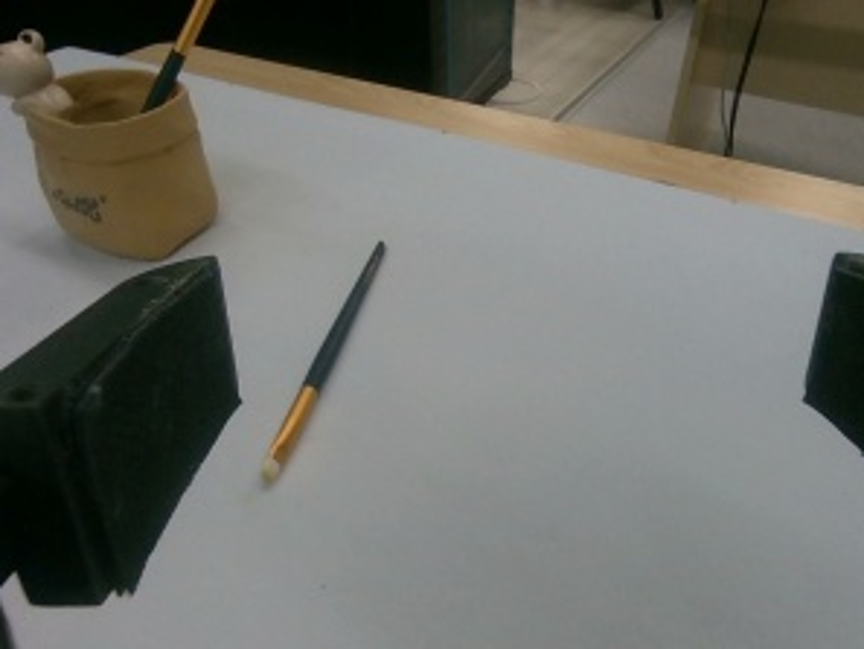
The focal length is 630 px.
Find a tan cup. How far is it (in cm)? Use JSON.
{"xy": [123, 176], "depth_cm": 29.9}
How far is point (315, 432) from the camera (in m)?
0.247
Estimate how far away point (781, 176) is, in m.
0.451
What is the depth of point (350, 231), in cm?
35.6
